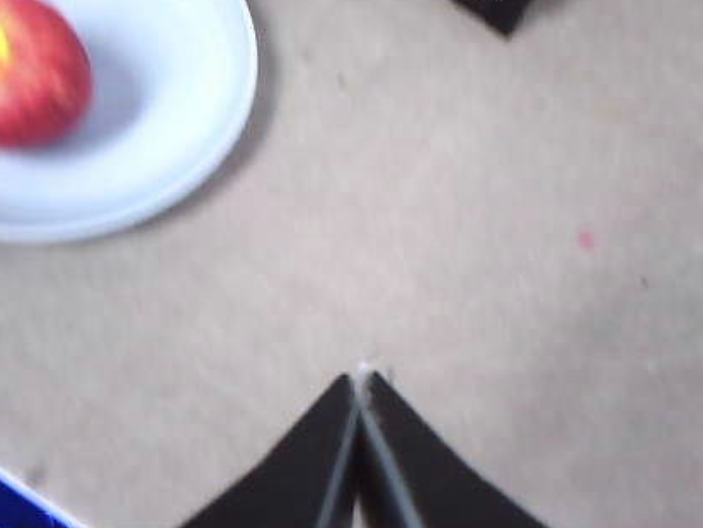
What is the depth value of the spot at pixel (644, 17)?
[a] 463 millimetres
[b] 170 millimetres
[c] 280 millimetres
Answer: a
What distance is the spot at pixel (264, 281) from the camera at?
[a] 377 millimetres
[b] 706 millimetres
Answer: a
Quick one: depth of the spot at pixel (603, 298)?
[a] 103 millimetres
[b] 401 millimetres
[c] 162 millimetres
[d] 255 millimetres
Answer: b
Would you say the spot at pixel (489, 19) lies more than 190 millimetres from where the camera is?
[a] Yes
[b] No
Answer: a
